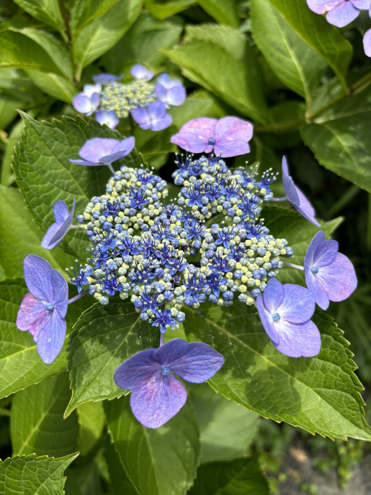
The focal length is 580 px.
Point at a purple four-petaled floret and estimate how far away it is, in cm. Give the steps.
Pixel: (162, 379)
Opposite edges: (130, 401), (211, 347)
Size in the image = sqrt((211 - 130)**2 + (401 - 347)**2) = 97 px
Physical size ~ 3.6 cm
Depth = focal length * physical size / size in the image = 580 * 3.6 / 97 = 21.5 cm
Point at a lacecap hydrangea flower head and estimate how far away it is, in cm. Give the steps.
Pixel: (214, 250)
Opposite edges: (54, 225), (350, 292)
Size in the image = sqrt((350 - 54)**2 + (292 - 225)**2) = 303 px
Physical size ~ 12.2 cm
Depth = focal length * physical size / size in the image = 580 * 12.2 / 303 = 23.4 cm
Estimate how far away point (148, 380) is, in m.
0.221
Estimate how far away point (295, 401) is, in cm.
23.5
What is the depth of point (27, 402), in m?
0.308
